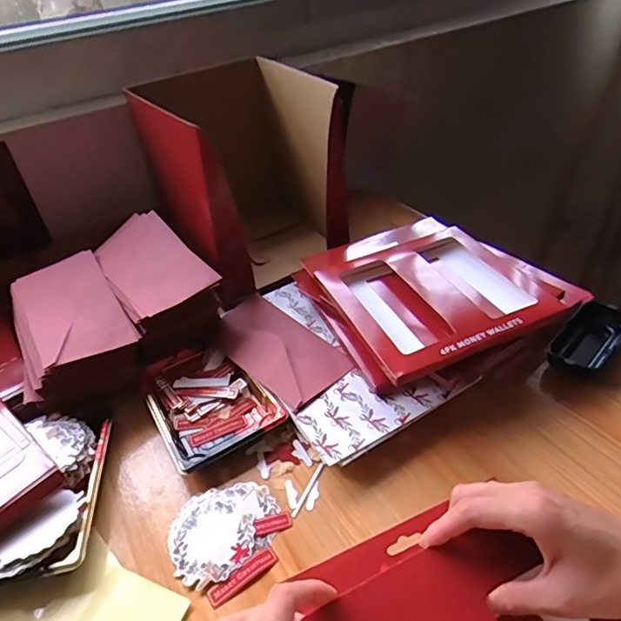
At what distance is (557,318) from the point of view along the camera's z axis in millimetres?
500

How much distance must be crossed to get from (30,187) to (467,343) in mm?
616

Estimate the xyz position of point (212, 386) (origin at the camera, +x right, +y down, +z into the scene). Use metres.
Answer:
(-0.106, 0.083, 0.532)

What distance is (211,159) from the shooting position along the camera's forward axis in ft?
1.733

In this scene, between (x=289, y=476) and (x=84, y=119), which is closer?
(x=289, y=476)

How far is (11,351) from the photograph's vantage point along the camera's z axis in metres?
0.580

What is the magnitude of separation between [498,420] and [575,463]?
7.2cm

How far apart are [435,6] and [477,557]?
100.9 centimetres

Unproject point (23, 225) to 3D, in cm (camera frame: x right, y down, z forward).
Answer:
(-41.2, -12.1, 70.1)

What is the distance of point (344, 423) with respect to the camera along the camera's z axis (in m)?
0.463

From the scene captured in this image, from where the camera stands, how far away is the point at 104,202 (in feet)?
2.456

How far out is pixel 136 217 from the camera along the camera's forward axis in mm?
648

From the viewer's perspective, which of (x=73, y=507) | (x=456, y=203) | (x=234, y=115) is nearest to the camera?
(x=73, y=507)

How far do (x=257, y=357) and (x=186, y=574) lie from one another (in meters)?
0.219

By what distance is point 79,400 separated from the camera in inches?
20.62

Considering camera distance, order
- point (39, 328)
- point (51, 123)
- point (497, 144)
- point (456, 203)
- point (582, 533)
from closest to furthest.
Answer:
point (582, 533), point (39, 328), point (51, 123), point (497, 144), point (456, 203)

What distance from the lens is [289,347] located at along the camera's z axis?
21.50 inches

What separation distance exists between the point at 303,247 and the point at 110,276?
0.288m

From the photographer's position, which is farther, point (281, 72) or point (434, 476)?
point (281, 72)

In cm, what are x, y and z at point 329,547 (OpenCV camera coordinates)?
(1.5, 19.2, 39.7)

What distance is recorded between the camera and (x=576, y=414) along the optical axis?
473mm

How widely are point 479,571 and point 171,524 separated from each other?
0.830 feet

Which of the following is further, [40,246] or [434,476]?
[40,246]
